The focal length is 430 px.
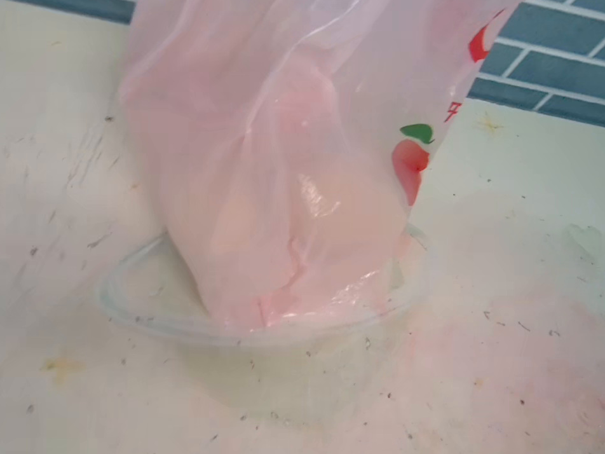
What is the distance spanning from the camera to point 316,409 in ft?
0.970

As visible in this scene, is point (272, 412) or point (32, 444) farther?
point (272, 412)

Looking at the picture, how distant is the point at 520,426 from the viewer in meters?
0.341

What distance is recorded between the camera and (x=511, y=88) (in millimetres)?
565

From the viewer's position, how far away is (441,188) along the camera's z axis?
0.445m

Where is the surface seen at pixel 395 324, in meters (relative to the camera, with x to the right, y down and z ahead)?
(0.067, 0.072, 0.350)

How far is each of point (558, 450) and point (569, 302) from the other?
124 millimetres

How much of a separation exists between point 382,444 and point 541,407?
13.3 cm

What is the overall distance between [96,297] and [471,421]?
0.280 metres

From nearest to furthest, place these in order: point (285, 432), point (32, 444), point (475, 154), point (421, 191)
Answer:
point (32, 444) < point (285, 432) < point (421, 191) < point (475, 154)

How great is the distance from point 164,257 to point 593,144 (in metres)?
0.488

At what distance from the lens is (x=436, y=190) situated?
441mm

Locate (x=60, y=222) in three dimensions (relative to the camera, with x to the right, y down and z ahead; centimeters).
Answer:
(-18.9, -0.3, 30.2)

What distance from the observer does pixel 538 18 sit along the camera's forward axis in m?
0.498

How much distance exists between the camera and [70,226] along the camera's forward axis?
11.93 inches

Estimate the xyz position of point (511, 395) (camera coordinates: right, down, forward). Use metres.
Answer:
(0.149, 0.118, 0.352)

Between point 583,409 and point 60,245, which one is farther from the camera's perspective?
point 583,409

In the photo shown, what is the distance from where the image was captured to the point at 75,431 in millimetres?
238

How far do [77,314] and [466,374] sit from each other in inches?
11.41

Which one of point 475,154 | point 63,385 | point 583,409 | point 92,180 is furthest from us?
point 475,154

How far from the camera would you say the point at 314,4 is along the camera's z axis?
7.90 inches

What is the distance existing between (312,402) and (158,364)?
10.8cm

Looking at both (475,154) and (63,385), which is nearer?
(63,385)
